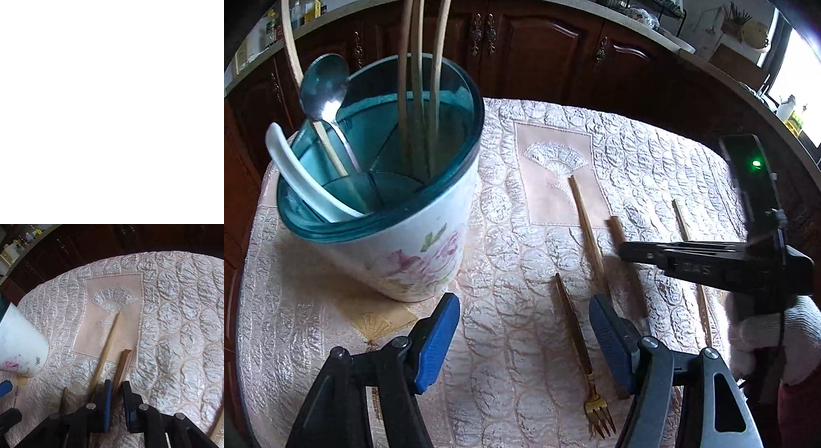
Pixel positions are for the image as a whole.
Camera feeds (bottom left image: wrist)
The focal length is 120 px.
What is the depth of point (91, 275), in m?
0.171
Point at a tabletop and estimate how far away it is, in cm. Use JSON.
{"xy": [201, 308], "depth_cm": 11.5}
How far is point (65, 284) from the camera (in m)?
0.198
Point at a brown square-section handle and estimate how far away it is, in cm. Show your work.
Position in the image: (123, 364)
Edges: (111, 404), (128, 349)
Apparent size = sqrt((128 - 111)^2 + (404 - 349)^2) = 58 px
True size ≈ 6.3 cm
Depth = focal length * true size / apparent size = 120 * 6.3 / 58 = 13.0 cm
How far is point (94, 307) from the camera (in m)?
0.181
